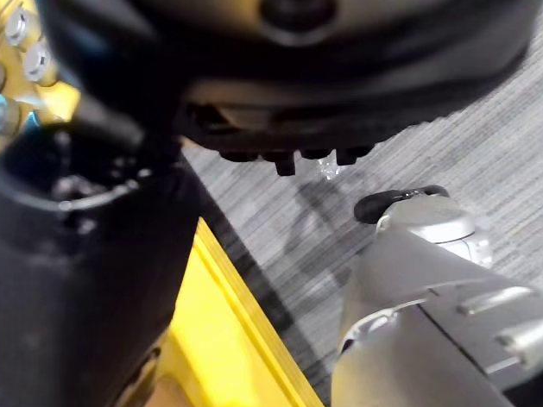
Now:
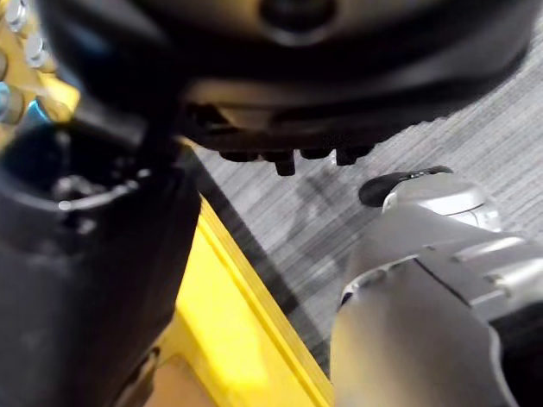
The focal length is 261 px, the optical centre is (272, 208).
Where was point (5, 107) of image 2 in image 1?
[2, 119]
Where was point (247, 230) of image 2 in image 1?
[242, 245]
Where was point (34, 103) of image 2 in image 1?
[31, 114]
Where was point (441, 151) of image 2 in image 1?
[435, 169]
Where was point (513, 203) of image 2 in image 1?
[506, 222]
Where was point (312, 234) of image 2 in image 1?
[308, 249]
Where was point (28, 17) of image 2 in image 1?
[27, 31]
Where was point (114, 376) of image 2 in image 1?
on the gripper
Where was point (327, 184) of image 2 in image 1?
[323, 199]
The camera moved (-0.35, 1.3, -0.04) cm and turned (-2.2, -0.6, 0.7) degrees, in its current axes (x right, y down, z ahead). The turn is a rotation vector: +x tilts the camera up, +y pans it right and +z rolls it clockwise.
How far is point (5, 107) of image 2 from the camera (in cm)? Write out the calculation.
In image 1: (2, 119)
Lens distortion: too large to triangulate
Depth: about 55.0 cm
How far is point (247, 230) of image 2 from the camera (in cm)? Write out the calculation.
In image 1: (242, 245)
Lens distortion: small
Corrected for the turn = (242, 245) rotated by (2.2, 0.6, -0.7) degrees = (245, 235)
Disparity in y = 235 - 230 = 5 px, too small to triangulate
Depth: about 70.3 cm
